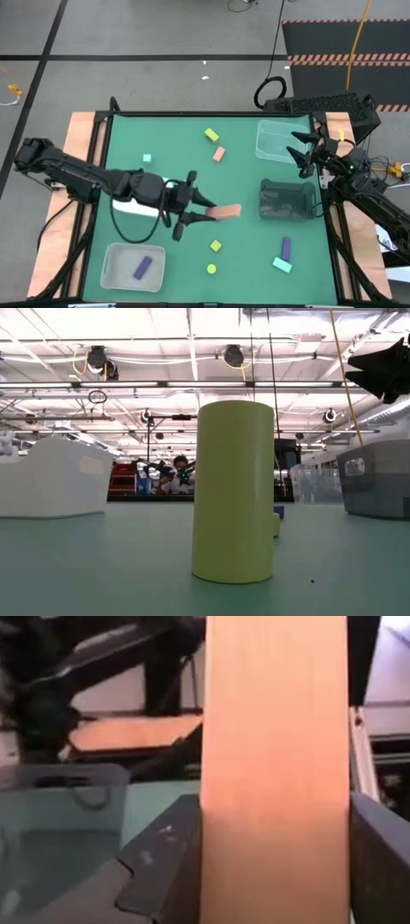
What's the camera depth reading for the bar at (273, 676)?
10.4 centimetres or so.
Please report the distance between the lens and the surface at (188, 776).
60.1 centimetres from the camera.
Is the surface at (279, 786) farther from the camera than the surface at (383, 679)? Answer yes or no.
no
